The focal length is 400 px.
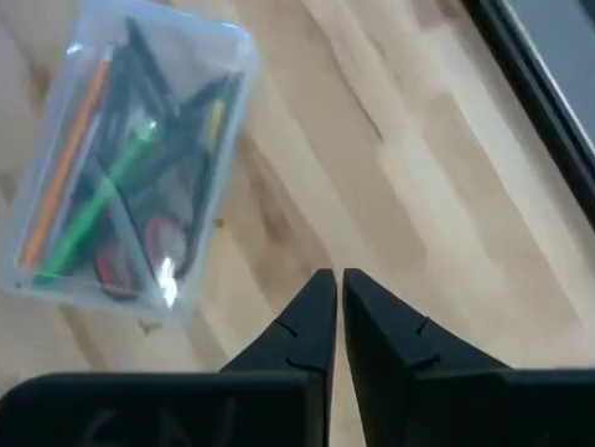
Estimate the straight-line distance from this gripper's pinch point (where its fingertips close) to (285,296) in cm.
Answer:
20.2

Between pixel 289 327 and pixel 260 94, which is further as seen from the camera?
pixel 260 94

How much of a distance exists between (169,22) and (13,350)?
0.269 metres

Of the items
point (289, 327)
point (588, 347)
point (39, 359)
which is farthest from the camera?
point (588, 347)

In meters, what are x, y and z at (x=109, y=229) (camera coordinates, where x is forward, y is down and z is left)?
(0.301, 0.004, 0.138)

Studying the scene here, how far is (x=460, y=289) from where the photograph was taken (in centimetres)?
31.8

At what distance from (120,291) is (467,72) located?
0.332 meters

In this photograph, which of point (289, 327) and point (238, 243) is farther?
point (238, 243)

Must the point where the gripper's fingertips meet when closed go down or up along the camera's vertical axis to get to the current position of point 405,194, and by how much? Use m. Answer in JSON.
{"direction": "up", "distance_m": 0.042}

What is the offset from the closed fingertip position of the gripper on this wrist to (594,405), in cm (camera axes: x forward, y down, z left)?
(-7.4, -0.3, -1.2)

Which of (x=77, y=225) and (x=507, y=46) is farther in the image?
(x=507, y=46)

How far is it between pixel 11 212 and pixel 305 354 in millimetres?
314

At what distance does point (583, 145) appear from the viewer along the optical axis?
0.325 meters

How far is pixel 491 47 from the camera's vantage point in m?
0.349

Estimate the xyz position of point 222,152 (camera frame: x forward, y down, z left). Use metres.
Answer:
(0.316, -0.055, 0.058)

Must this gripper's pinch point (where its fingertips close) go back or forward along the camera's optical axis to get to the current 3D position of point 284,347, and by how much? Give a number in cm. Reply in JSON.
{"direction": "back", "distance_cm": 4.4}

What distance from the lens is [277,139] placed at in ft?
1.055

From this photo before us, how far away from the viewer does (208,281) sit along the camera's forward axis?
303mm

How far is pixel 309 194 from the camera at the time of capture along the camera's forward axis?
1.044 feet

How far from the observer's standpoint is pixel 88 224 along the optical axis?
0.300 metres

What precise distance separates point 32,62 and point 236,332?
0.839 ft

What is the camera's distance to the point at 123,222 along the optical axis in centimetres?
30.3

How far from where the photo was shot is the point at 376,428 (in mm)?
79

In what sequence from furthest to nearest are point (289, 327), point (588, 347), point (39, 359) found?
point (588, 347), point (39, 359), point (289, 327)

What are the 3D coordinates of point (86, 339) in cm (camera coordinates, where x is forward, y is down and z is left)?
(29.0, 8.2, 15.0)

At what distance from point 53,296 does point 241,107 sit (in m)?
0.195

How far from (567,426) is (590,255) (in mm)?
370
